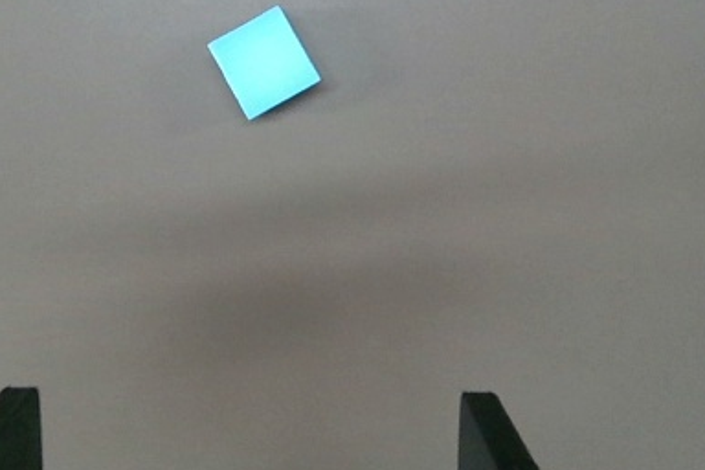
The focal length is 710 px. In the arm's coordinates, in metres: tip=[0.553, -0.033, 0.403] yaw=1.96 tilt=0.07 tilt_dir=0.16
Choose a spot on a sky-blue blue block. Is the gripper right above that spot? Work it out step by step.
Sky-blue blue block: at (265, 65)
Going straight down, the gripper lands at: (292, 135)
Offset right in the image ≈ -0.019 m
Offset up in the image ≈ 0.059 m
Image right, in the arm's axes = (cos(yaw), sin(yaw)) = (cos(1.96), sin(1.96)) = (-0.379, 0.925)
Image up, in the arm's axes = (-sin(yaw), cos(yaw)) = (-0.925, -0.379)
Move = offset right * image right + offset up * image up = -0.019 * (-0.379, 0.925) + 0.059 * (-0.925, -0.379) = (-0.047, -0.040) m
New position = tip + move = (0.553, -0.033) + (-0.047, -0.040) = (0.506, -0.073) m
Distance to move = sqrt((-0.047)^2 + (-0.040)^2) = 0.062 m
Lined up (within 0.02 m)? 0.062 >= 0.02, so no
